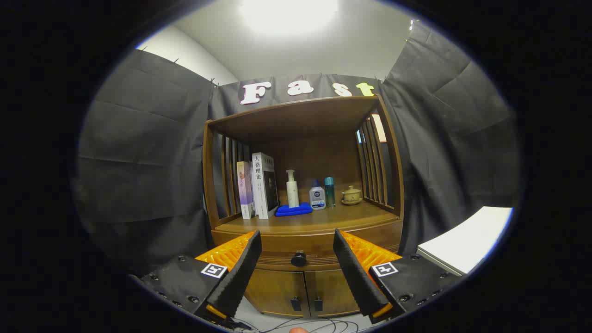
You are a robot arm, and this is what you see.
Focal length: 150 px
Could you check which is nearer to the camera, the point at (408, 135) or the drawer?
the drawer
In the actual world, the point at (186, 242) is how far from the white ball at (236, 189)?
white ball not visible
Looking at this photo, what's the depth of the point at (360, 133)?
585 millimeters
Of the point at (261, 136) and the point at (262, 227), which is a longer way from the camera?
the point at (261, 136)
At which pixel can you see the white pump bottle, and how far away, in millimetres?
(292, 188), 605 millimeters
